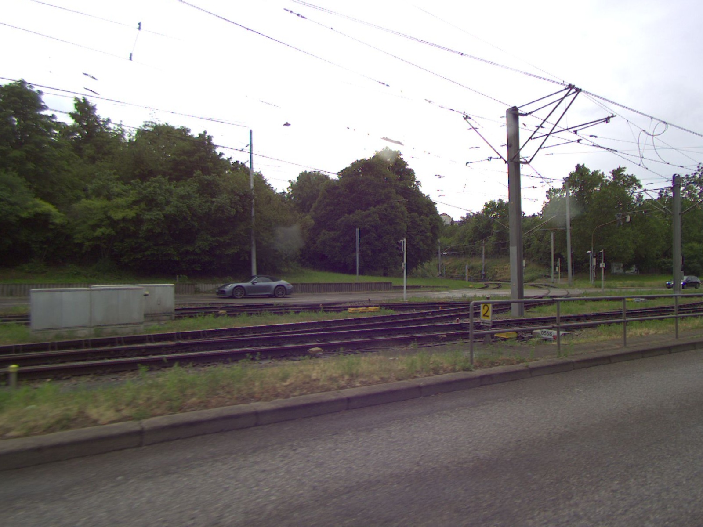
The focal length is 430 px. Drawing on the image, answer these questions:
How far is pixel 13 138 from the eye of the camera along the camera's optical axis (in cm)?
3071

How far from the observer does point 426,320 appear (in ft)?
38.3

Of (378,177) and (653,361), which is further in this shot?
(378,177)

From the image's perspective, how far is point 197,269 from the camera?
1179 inches

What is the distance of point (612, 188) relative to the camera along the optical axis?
202 ft

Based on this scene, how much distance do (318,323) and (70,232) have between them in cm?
2098

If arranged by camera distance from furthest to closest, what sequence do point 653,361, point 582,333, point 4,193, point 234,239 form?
point 234,239
point 4,193
point 582,333
point 653,361

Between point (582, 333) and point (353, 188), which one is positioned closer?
point (582, 333)

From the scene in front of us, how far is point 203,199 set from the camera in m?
28.7

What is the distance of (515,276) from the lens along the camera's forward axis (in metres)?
15.7

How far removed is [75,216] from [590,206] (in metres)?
60.7

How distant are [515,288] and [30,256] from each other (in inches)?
1033

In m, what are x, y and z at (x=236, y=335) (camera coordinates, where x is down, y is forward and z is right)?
(1.46, 9.14, -2.43)

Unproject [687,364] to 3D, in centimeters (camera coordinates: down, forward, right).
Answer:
(155, 687, 537)

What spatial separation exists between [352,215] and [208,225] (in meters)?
15.2

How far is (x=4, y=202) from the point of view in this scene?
22.7 m

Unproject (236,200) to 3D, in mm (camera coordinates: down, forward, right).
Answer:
(-4049, 28929, -7693)

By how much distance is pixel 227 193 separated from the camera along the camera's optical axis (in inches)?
1139

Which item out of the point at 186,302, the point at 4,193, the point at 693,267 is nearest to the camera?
the point at 186,302

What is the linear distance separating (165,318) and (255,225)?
1807 centimetres

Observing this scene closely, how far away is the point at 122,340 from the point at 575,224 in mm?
62544

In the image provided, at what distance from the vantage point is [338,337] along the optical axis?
8.60 m

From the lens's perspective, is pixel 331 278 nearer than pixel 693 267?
Yes
